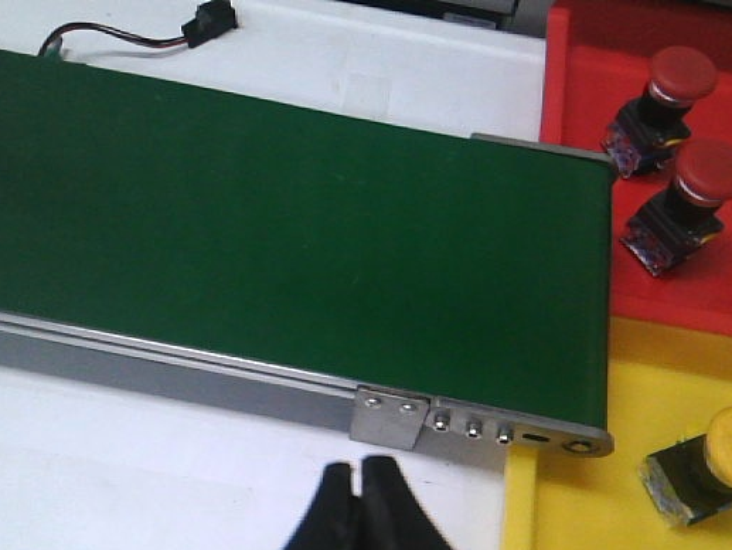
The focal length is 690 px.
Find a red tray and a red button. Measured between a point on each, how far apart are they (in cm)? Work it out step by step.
Red tray: pixel (602, 43), depth ~ 49.4 cm
Red button: pixel (684, 74), depth ~ 38.9 cm
Difference across the image ~ 6.1 cm
Depth difference = 49.4 - 38.9 = 10.5 cm
Straight-line distance = sqrt(difference across the image**2 + depth difference**2) = sqrt(6.1**2 + 10.5**2) = 12.1 cm
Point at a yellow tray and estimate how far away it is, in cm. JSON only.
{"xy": [582, 523], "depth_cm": 34.6}
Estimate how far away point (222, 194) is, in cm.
34.6
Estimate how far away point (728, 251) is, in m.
0.428
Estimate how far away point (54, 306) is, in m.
0.312
